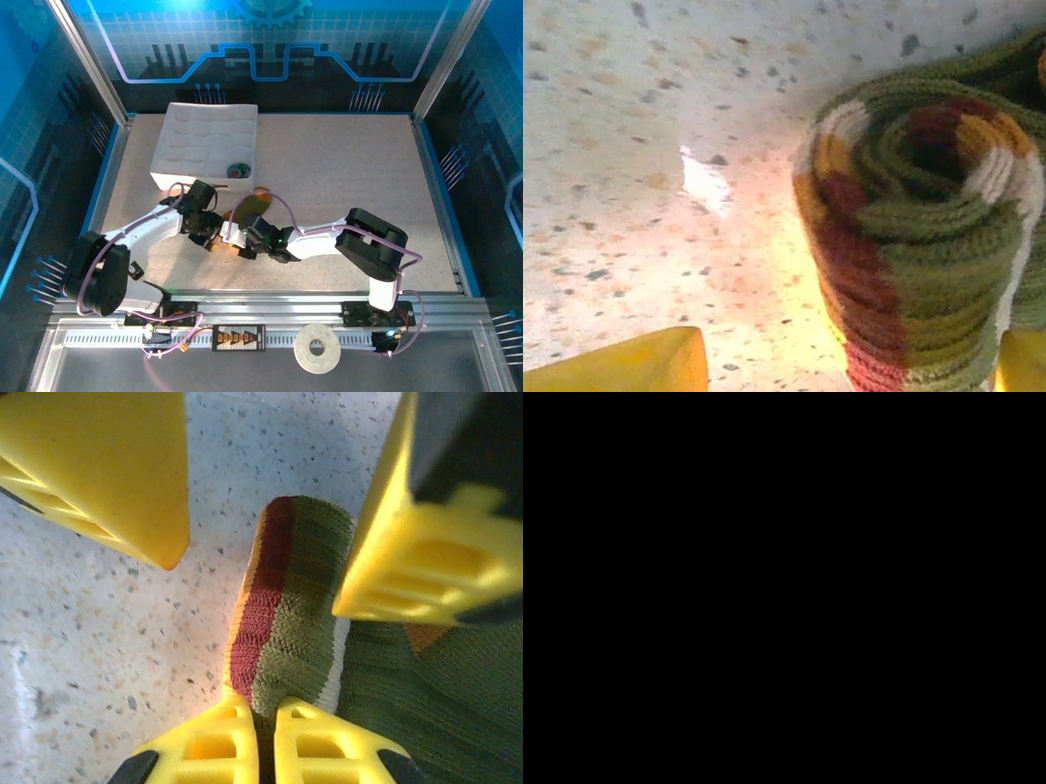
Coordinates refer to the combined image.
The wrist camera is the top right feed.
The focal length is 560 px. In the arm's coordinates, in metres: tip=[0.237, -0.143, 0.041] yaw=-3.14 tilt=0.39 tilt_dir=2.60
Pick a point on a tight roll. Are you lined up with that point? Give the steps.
Tight roll: pixel (917, 226)
Spot straight below the gripper: (849, 355)
Error right in the picture ≈ 0.011 m
Error up in the picture ≈ 0.026 m
Picture right, in the arm's axes = (cos(yaw), sin(yaw)) = (cos(-3.14), sin(-3.14)) = (-1.000, -0.002)
Picture up, in the arm's axes = (-sin(yaw), cos(yaw)) = (0.002, -1.000)
Move = error right × picture right + error up × picture up = 0.011 × (-1.000, -0.002) + 0.026 × (0.002, -1.000) = (-0.011, -0.026) m
New position = tip + move = (0.237, -0.143) + (-0.011, -0.026) = (0.226, -0.169) m
Length of the move = √((-0.011)² + (-0.026)²) = 0.028 m
Lined up (within 0.02 m)? 0.028 ≥ 0.02, so no
